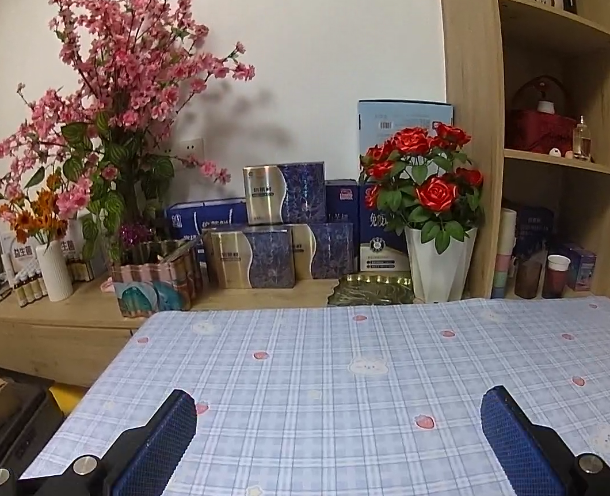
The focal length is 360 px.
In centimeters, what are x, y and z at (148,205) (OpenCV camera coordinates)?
(-51.3, -14.7, 108.2)

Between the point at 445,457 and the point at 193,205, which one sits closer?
the point at 445,457

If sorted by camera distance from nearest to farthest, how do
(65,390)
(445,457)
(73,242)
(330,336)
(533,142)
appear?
(445,457) < (330,336) < (533,142) < (65,390) < (73,242)

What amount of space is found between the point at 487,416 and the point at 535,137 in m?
0.981

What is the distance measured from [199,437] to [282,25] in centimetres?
108.6

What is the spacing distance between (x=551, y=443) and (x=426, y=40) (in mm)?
1137

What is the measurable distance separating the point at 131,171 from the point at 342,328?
30.56 inches

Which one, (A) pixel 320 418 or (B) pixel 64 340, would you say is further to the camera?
(B) pixel 64 340

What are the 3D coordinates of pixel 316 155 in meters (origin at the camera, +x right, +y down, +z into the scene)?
(0.032, -0.282, 1.053)

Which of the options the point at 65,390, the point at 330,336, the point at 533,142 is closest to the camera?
the point at 330,336

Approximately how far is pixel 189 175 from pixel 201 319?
1.838 ft

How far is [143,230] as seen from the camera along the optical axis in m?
1.025

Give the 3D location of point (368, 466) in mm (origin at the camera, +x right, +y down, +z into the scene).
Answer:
(70, 251, 349)

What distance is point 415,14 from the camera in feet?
2.914

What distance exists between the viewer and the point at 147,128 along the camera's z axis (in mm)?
945

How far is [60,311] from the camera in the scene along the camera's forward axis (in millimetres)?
905

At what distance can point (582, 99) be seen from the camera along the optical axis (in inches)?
29.68

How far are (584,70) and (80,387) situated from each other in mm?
1885

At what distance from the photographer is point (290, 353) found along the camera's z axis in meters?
0.600

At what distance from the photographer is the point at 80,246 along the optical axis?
42.31 inches

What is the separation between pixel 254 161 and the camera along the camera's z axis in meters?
1.080

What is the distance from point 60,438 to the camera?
38.1cm

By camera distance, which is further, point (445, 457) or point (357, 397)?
point (357, 397)
